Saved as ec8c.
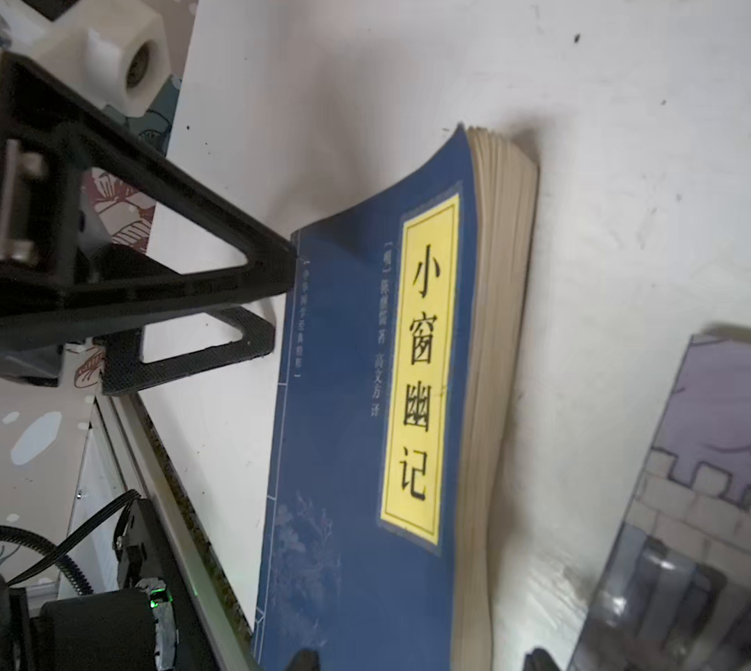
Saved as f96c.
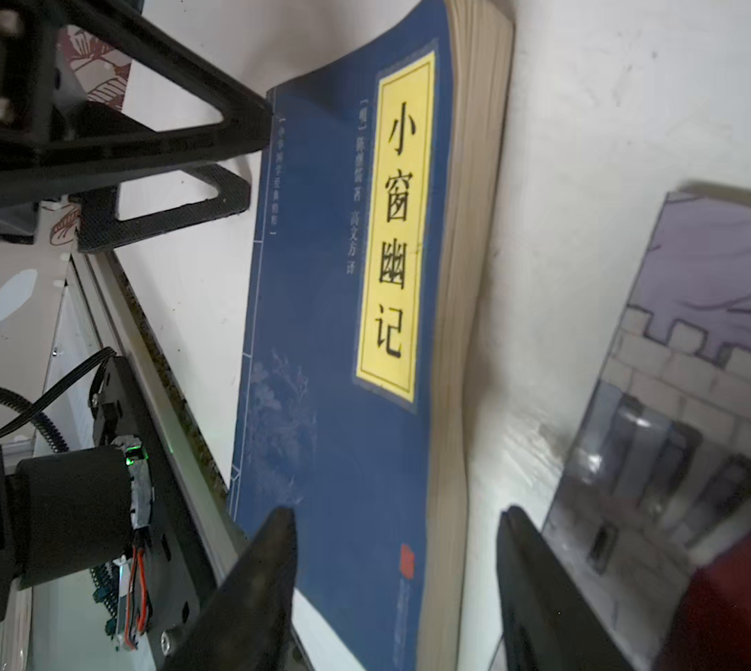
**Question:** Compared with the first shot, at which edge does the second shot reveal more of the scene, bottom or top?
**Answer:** Bottom

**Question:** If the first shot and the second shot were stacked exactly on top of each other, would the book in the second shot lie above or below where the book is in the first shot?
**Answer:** Above

